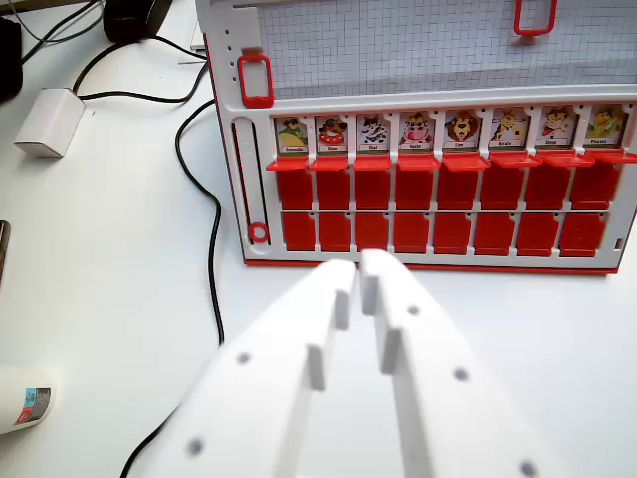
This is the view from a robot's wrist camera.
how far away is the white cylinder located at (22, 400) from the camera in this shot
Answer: Roughly 25.6 centimeters
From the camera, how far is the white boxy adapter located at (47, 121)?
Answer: Roughly 39.7 centimeters
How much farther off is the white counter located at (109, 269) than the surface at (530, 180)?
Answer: Roughly 7.9 centimeters
